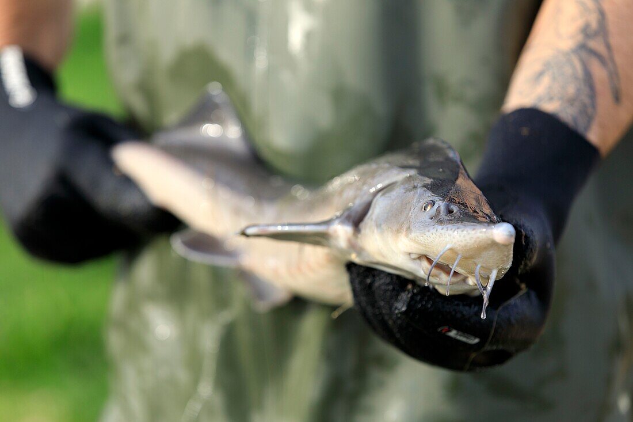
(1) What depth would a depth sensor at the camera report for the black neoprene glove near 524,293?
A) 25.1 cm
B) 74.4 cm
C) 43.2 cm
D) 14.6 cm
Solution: B) 74.4 cm
